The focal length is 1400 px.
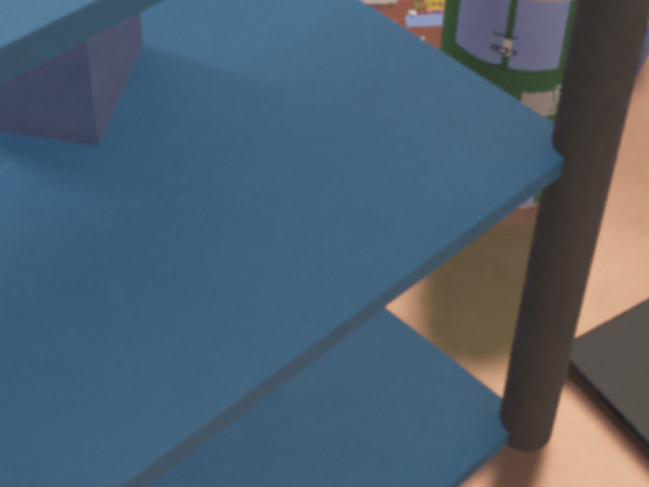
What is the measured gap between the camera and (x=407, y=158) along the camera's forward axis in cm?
42.2

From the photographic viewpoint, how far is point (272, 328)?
37.5 cm

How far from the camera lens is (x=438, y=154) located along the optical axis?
0.424 metres

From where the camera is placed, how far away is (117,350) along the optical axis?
36.9cm

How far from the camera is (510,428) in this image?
0.524 metres

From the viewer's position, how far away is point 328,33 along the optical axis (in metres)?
0.463

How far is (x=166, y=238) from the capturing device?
1.301 feet

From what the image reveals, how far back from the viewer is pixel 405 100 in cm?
44.0

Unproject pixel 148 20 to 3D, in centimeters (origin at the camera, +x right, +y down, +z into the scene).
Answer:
(-5.8, -7.4, 46.4)

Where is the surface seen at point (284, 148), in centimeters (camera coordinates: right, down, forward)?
(-1.2, -2.9, 42.4)

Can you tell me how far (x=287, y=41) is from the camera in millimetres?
459
